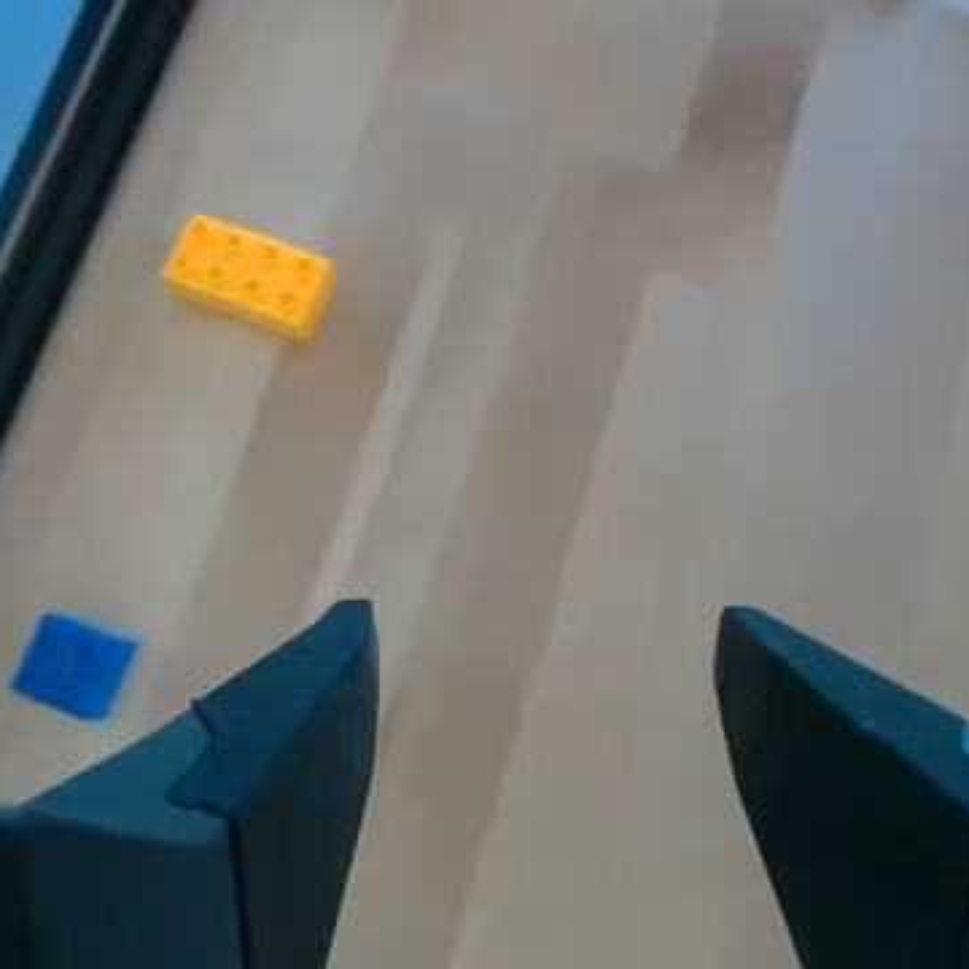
Query: The blue block seen at 74,668 gets reached by a sideways scan starting at the image centre if the scan goes which way, right or left?
Result: left
Query: Working up from the photo's lower edge, would the yellow block seen at 265,281 be met later than the blue block seen at 74,668?
Result: yes
Query: If a line-scan sensor read this frame column by column starting from the left edge, which would it capture first, the blue block seen at 74,668 or the yellow block seen at 265,281?
Result: the blue block
Query: Measuring in pixels up from the bottom edge of the photo, is the yellow block seen at 265,281 at a greater height than the blue block seen at 74,668?
Result: yes
